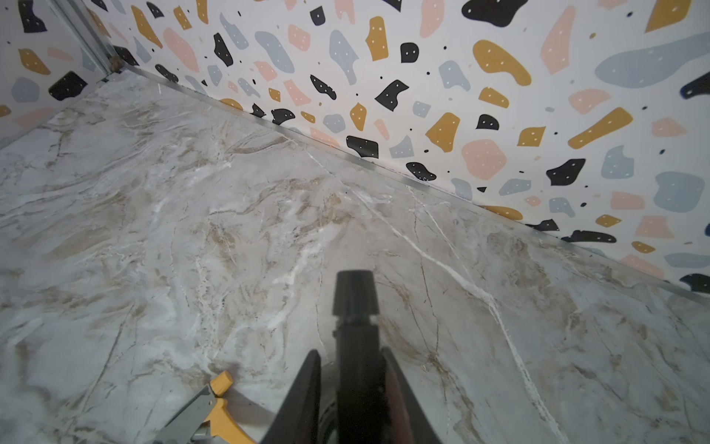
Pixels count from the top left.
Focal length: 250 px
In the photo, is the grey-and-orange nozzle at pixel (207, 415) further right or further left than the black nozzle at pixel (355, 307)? left
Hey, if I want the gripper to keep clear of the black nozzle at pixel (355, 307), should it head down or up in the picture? down
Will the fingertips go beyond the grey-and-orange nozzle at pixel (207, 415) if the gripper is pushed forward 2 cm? nope
